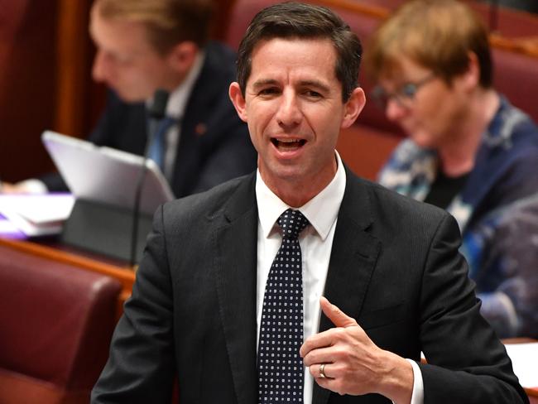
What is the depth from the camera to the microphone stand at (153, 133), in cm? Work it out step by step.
Edge pixels: (160, 89), (133, 265)
True size parallel to the image plane: about 27.9 cm
Apparent size = sqrt((160 - 133)^2 + (265 - 89)^2) = 178 px
Focal length: about 4820 px
Depth = focal length * true size / apparent size = 4820 * 27.9 / 178 = 755.5 cm
